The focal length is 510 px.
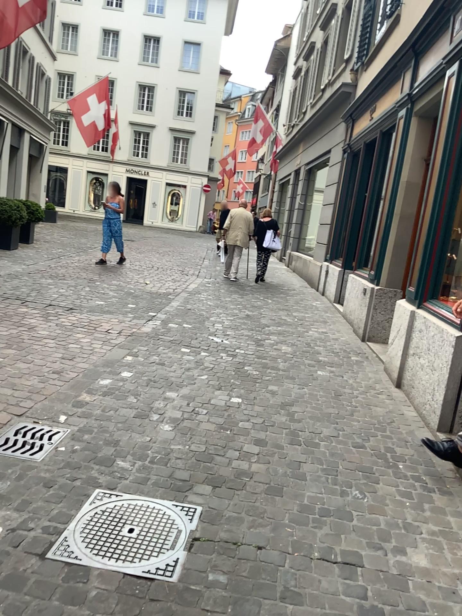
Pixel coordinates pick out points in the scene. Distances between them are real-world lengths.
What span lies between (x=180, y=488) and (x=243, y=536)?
0.45 meters

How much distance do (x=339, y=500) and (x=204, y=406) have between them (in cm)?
128

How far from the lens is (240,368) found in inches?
178

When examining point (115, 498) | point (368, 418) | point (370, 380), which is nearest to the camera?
point (115, 498)

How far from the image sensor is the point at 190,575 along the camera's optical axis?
1915mm

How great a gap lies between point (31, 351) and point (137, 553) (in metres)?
2.58

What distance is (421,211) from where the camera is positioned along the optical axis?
4.65m

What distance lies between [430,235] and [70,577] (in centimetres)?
393

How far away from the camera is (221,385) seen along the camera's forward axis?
4.03 m

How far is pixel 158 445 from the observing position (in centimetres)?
292

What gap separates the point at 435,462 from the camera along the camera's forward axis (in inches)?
120

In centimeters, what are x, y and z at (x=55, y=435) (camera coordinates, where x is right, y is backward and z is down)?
(-98, -288, 76)

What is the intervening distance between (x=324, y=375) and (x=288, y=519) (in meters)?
2.34

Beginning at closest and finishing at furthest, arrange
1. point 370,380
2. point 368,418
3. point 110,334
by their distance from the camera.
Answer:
point 368,418 < point 370,380 < point 110,334

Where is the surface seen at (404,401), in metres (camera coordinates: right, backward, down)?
(1.38, -4.06, 0.80)

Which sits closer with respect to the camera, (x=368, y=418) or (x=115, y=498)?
(x=115, y=498)

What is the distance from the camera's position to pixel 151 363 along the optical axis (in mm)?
4312

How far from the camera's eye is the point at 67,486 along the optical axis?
242 cm

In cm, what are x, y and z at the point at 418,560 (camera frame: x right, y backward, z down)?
(79, -215, 109)

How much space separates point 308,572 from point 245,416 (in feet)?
4.98

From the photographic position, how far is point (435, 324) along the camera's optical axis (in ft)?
12.8

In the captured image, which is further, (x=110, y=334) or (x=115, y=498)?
(x=110, y=334)
